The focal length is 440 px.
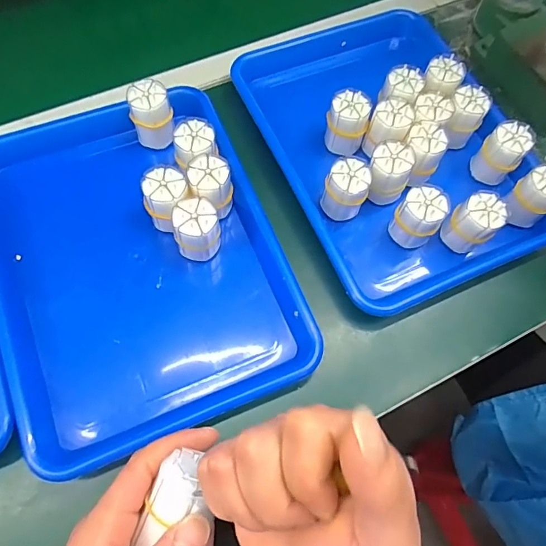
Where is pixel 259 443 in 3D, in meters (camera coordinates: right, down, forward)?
(-0.005, 0.071, 0.184)

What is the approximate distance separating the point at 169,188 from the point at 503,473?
2.034 ft

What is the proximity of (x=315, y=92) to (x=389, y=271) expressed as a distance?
0.260 metres

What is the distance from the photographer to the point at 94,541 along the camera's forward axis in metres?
0.220

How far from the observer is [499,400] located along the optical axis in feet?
2.014

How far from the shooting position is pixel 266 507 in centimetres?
18.2

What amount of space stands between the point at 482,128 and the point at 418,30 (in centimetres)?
17.0

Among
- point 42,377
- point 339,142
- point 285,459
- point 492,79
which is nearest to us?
point 285,459

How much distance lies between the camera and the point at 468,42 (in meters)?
0.563

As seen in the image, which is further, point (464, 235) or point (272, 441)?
point (464, 235)

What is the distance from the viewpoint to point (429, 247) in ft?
1.470

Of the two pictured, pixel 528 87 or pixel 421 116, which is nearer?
pixel 421 116

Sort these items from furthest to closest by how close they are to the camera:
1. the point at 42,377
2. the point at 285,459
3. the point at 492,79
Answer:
the point at 492,79 → the point at 42,377 → the point at 285,459

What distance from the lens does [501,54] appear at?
51.5 centimetres

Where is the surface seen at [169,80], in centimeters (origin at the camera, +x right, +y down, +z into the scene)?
(-11.8, -21.9, 50.5)

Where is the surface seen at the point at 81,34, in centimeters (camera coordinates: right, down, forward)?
(-31.3, -39.0, 72.7)

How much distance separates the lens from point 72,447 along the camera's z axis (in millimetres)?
361

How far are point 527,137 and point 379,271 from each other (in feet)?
0.623

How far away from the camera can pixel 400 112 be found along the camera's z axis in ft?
1.411

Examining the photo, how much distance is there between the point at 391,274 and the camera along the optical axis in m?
0.429

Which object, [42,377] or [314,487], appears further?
[42,377]

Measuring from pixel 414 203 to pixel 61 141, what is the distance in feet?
1.181

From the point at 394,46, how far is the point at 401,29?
0.063 ft
